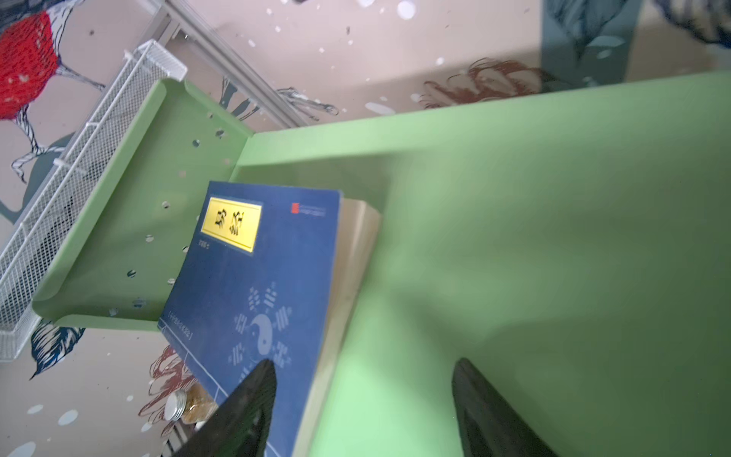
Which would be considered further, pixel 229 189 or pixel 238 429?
pixel 229 189

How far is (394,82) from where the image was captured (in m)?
0.46

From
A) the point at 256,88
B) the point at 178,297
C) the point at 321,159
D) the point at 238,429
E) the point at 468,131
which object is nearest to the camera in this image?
the point at 238,429

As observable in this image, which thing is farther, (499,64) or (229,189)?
(499,64)

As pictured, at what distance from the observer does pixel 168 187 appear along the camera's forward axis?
0.748 feet

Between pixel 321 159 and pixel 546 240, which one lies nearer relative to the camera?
pixel 546 240

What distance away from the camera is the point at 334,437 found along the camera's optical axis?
119mm

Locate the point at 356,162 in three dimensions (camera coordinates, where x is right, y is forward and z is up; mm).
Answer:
(-6, 176, 40)

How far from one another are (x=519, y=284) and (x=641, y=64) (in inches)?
14.66

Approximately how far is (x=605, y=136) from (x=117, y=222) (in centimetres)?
31.1

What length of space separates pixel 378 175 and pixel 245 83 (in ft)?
1.85

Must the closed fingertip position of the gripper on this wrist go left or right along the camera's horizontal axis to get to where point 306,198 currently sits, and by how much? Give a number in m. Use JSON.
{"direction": "left", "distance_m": 0.031}

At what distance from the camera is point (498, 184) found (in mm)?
119

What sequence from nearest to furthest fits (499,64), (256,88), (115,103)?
(499,64) → (115,103) → (256,88)

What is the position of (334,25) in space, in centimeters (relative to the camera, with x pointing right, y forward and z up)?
(-4.8, 40.2, 29.1)

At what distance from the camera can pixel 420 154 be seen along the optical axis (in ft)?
0.49

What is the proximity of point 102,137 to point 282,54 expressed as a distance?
0.33 meters

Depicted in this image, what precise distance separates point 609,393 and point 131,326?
30.2cm

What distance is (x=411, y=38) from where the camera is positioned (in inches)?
14.74

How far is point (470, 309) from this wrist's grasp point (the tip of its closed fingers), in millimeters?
51

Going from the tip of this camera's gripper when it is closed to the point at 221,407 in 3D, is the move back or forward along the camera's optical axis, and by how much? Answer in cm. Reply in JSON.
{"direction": "back", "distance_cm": 2.4}

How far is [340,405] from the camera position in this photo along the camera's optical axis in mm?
123

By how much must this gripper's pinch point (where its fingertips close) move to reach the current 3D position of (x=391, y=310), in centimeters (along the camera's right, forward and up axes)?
(1.4, 3.2, 1.1)

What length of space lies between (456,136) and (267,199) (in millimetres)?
122

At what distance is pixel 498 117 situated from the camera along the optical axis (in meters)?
0.13

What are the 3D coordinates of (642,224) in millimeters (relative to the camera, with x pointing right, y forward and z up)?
(96, 88, 0)

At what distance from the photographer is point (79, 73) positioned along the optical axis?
0.40 metres
